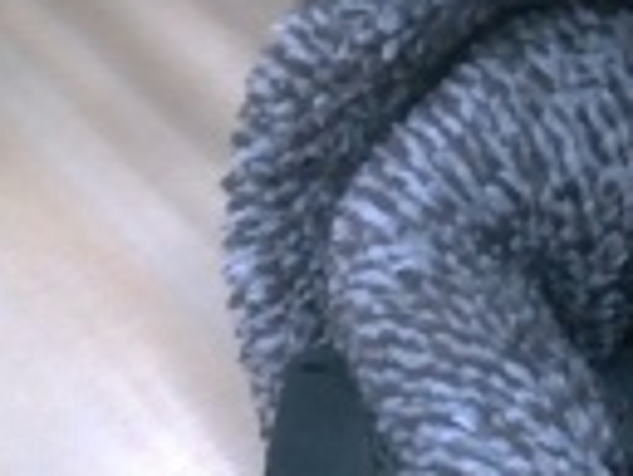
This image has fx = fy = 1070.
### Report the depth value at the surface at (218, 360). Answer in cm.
approx. 13.9 centimeters

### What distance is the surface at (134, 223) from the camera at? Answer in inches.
approx. 6.0 inches

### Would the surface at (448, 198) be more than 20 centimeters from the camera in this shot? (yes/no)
no

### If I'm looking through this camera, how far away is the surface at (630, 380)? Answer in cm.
approx. 8.7 centimeters

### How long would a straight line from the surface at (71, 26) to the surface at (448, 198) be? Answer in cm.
approx. 10.4 centimeters

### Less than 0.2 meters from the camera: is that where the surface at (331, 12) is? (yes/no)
yes

